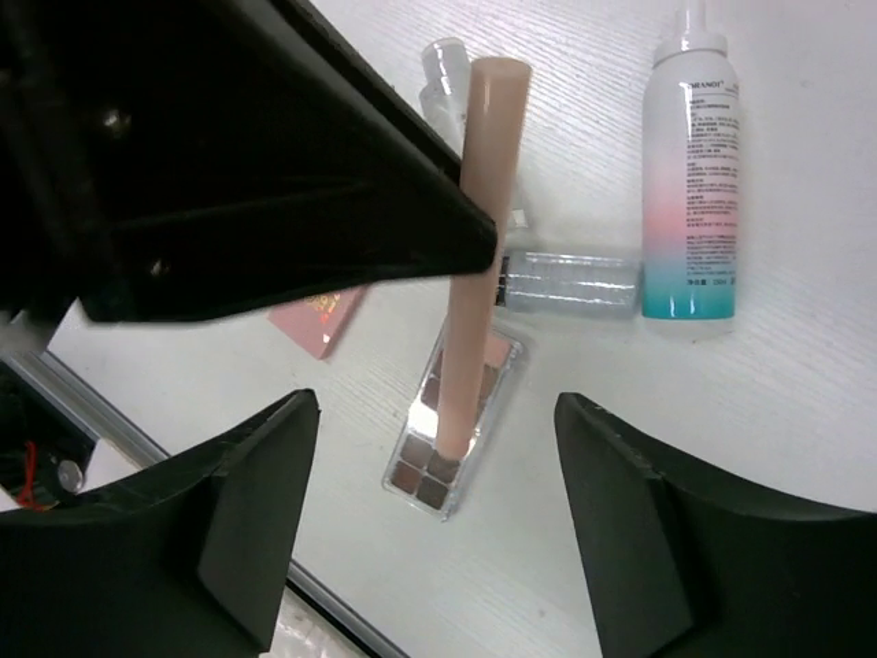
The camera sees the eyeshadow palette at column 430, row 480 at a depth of 356 millimetres.
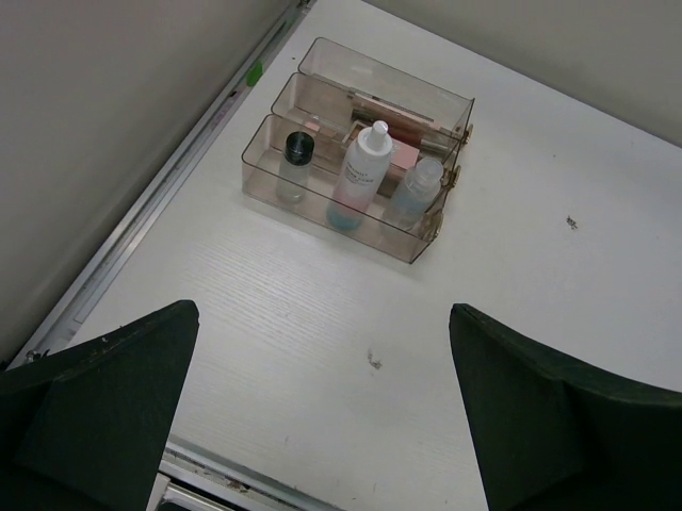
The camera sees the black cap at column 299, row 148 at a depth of 419 millimetres.
